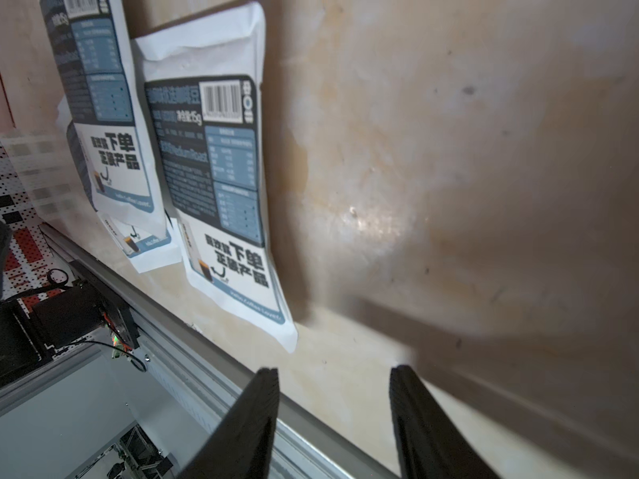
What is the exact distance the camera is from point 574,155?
53 millimetres

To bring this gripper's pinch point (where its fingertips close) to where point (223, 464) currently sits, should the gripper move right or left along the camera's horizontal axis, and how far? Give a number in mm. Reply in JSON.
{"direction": "left", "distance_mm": 26}

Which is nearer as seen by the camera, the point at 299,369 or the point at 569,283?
the point at 569,283

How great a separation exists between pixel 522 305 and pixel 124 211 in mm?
207

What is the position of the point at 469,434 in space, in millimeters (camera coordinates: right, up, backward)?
(55, -66, -96)

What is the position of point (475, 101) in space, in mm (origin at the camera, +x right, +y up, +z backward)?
(36, 30, -60)

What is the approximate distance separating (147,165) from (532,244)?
162 millimetres

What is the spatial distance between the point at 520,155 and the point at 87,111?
199 millimetres

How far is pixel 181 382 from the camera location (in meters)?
0.30

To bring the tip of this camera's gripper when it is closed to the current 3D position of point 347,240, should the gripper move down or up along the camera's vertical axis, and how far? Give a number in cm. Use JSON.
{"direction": "up", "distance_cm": 4.9}

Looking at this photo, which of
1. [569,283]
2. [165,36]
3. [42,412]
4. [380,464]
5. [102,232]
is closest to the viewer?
[569,283]

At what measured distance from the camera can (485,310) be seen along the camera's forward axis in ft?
0.25

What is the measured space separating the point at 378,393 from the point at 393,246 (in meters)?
0.07

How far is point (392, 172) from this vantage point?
0.08 meters

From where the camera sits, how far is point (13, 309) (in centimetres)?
33.3

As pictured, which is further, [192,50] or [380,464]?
[380,464]

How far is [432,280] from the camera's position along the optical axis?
8.3 centimetres

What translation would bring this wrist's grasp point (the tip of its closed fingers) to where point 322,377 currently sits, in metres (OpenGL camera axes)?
(-0.003, -0.018, -0.045)

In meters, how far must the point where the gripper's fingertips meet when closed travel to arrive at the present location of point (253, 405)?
0.03

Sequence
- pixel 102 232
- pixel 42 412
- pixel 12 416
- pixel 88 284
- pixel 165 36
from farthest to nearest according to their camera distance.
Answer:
pixel 42 412, pixel 12 416, pixel 88 284, pixel 102 232, pixel 165 36

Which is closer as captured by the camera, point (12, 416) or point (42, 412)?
point (12, 416)

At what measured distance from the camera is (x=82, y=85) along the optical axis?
14.3cm

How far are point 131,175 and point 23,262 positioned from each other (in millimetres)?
656

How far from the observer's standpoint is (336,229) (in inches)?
3.93

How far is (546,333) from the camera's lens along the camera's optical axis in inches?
2.71

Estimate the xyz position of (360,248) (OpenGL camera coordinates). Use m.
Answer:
(0.015, -0.003, -0.096)

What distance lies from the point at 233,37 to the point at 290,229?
66mm
